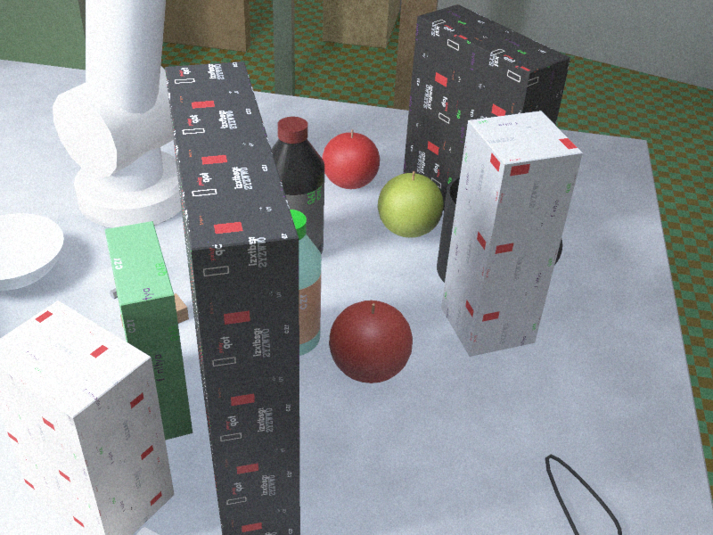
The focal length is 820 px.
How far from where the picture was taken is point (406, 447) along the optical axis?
0.693 metres

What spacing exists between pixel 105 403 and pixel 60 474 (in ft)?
0.295

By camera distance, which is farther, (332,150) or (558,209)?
(332,150)

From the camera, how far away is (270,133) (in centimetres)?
108.3

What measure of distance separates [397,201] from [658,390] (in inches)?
12.69

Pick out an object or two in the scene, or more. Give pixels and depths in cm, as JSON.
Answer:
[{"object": "box", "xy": [85, 422], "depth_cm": 51.6}]

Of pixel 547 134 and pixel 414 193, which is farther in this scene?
pixel 414 193

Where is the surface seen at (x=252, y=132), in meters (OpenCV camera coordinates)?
(-0.064, -0.083, 0.502)

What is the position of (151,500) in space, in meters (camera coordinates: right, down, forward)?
(-0.156, 0.177, 0.621)

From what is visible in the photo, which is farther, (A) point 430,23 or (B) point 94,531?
(A) point 430,23

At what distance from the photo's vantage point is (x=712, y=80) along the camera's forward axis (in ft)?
8.653

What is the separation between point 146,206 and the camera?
0.892m

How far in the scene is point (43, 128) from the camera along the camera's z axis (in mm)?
1068

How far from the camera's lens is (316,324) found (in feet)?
2.503

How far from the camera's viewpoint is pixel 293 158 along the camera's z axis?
0.801 m

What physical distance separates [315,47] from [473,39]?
6.658 ft

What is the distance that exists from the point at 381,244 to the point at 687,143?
5.834 feet

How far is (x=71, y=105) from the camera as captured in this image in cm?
83.5
